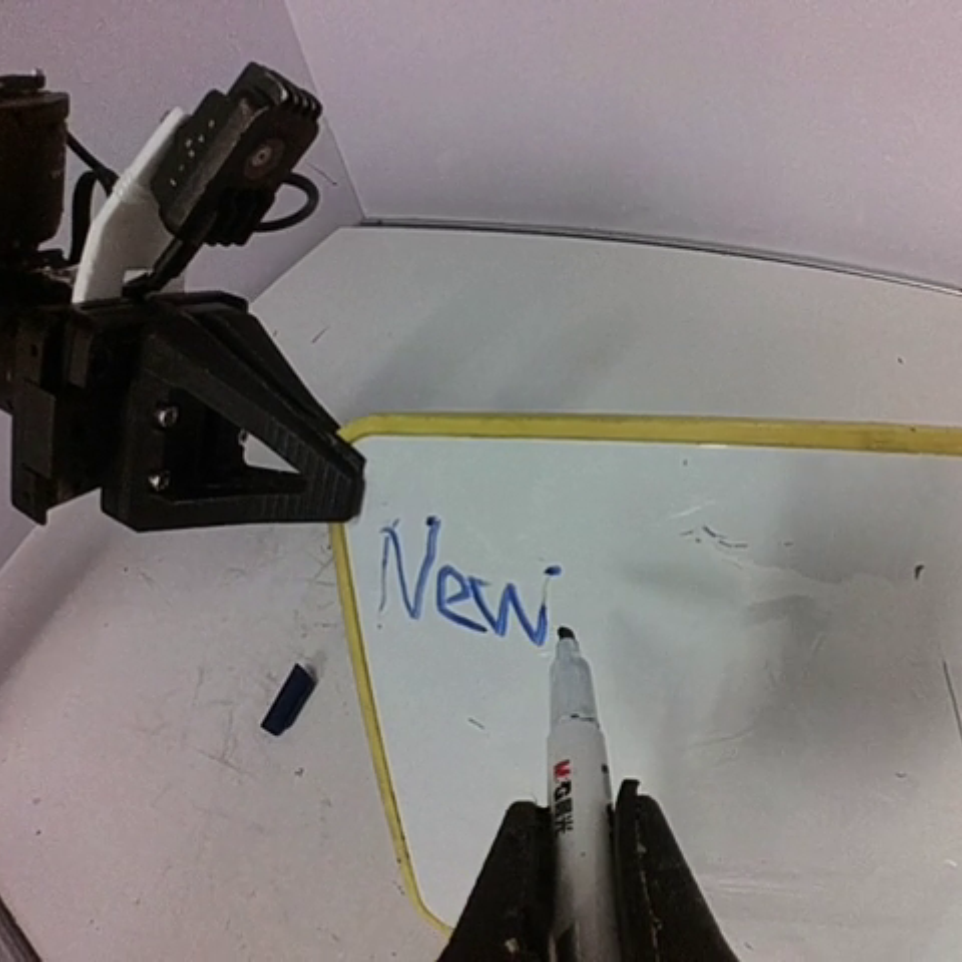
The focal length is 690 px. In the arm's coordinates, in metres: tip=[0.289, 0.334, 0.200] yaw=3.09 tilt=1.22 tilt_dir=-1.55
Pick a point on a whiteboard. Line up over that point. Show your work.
Whiteboard: pixel (906, 690)
Where the gripper would land: (677, 947)
Error right in the picture: about 0.070 m
Error up in the picture: about 0.042 m
Picture right, in the arm's axes = (cos(yaw), sin(yaw)) = (cos(3.09), sin(3.09)) = (-0.999, 0.052)
Picture up, in the arm's axes = (-sin(yaw), cos(yaw)) = (-0.052, -0.999)
Move = error right * picture right + error up * picture up = 0.070 * (-0.999, 0.052) + 0.042 * (-0.052, -0.999) = (-0.072, -0.038) m
Target = tip + move = (0.289, 0.334) + (-0.072, -0.038) = (0.217, 0.296) m
Distance to move = sqrt((-0.072)^2 + (-0.038)^2) = 0.081 m
Lined up already (within 0.02 m)? 0.081 >= 0.02, so no
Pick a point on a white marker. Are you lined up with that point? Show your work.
White marker: pixel (586, 936)
Where the gripper would land: (677, 947)
Error right in the picture: about 0.003 m
Error up in the picture: about -0.019 m
Picture right, in the arm's axes = (cos(yaw), sin(yaw)) = (cos(3.09), sin(3.09)) = (-0.999, 0.052)
Picture up, in the arm's axes = (-sin(yaw), cos(yaw)) = (-0.052, -0.999)
Move = error right * picture right + error up * picture up = 0.003 * (-0.999, 0.052) + (-0.019) * (-0.052, -0.999) = (-0.002, 0.019) m
Target = tip + move = (0.289, 0.334) + (-0.002, 0.019) = (0.287, 0.353) m
Distance to move = sqrt((-0.002)^2 + 0.019^2) = 0.019 m
Lined up (within 0.02 m)? 0.019 < 0.02, so yes
